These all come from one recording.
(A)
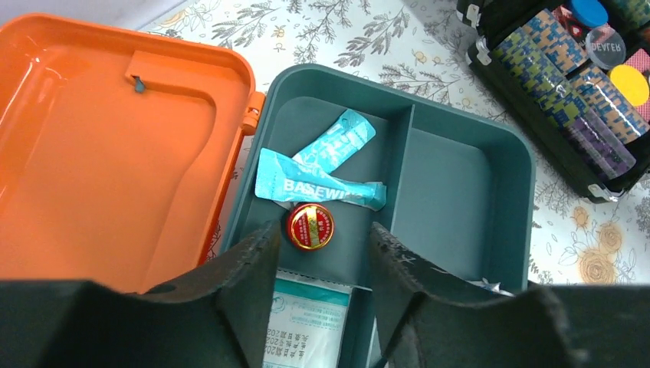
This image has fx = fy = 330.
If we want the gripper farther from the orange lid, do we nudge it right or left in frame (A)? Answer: right
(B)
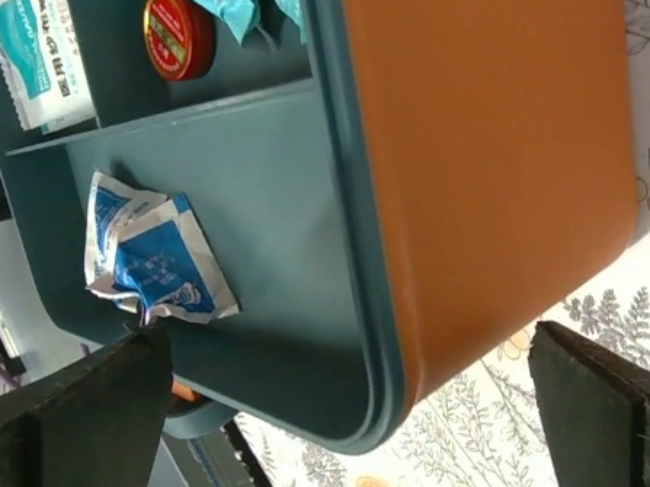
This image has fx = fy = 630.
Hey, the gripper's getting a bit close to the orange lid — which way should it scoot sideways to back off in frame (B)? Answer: right
